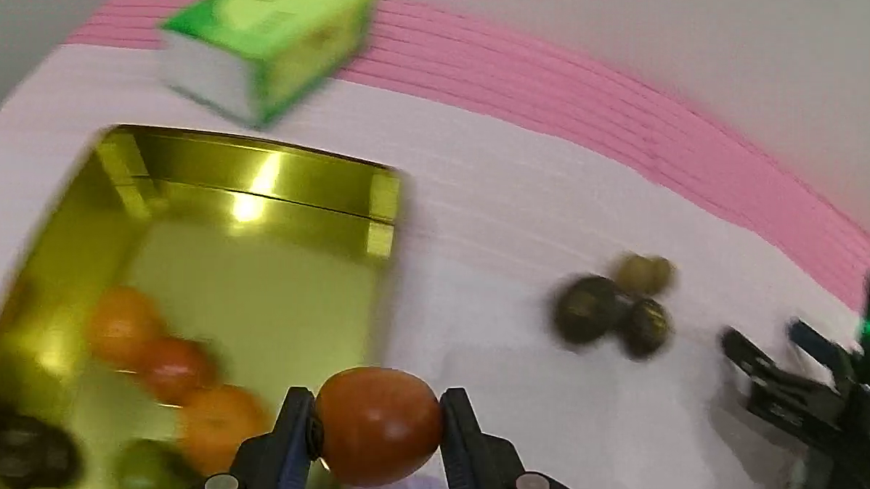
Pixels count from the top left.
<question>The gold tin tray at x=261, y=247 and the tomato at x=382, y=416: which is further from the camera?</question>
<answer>gold tin tray</answer>
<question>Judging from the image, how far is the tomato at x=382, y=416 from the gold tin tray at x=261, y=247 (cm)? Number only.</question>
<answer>15.9</answer>
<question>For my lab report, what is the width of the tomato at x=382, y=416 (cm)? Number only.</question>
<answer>3.0</answer>
